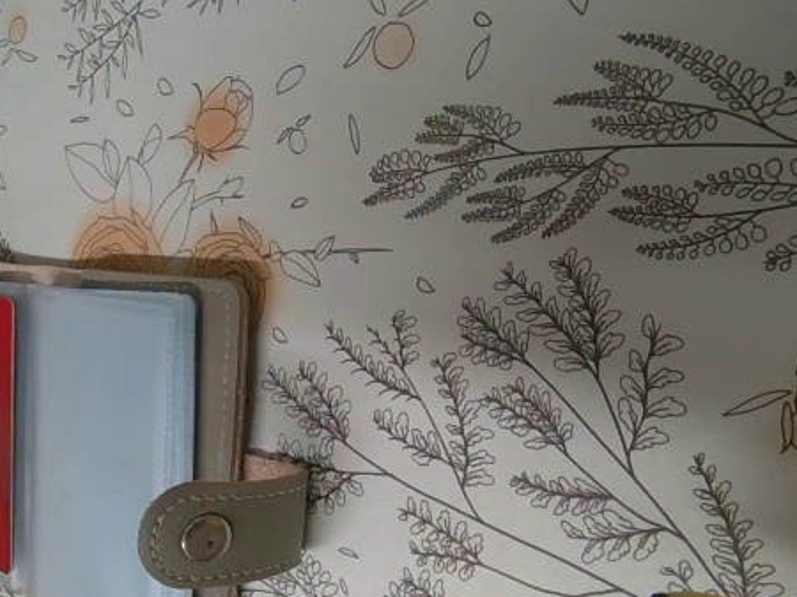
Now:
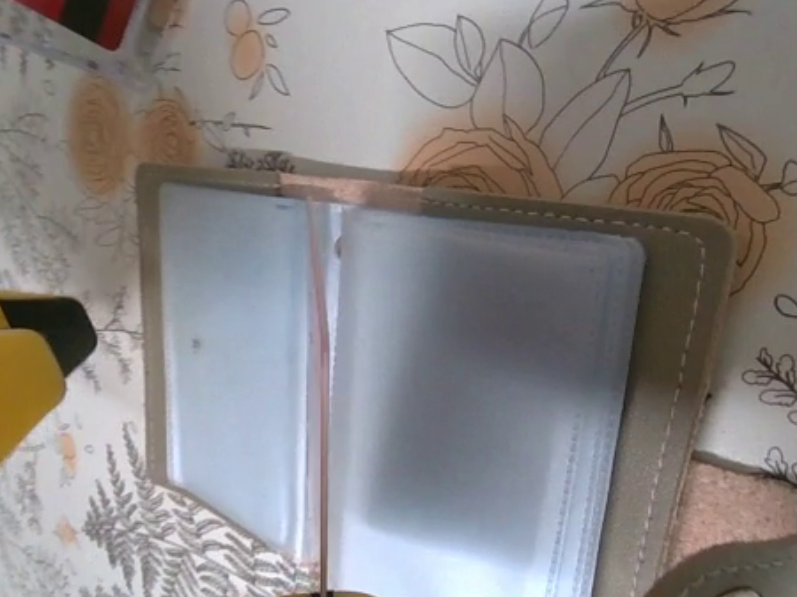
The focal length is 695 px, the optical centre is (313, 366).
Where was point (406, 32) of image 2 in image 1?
[76, 148]
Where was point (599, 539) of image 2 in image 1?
hidden
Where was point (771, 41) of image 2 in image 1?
[257, 166]
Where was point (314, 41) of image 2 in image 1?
[21, 151]
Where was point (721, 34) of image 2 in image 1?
[235, 160]
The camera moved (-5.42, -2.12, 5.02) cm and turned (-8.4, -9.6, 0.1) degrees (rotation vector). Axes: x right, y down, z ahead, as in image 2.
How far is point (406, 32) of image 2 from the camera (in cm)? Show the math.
Same point in image 1: (76, 148)
Lens distortion: small
Without the rotation = (76, 148) rotated by (8.4, 9.6, -0.1) degrees = (190, 42)
Disparity in x = 190 - 406 = -216 px
Pixels from centre = 190 - 313 = -123 px
Depth = (focal length · move right - pixels from centre · move ahead) / disparity = (695 · (-5.42) - (-123) · 5.02) / (-216) = (-3766.9 - (-617.46)) / (-216) = -3149.44 / (-216) = 14.6 cm
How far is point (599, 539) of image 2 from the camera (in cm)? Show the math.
Same point in image 1: hidden, so can't triangulate
Depth by eye ≈ 12.4 cm
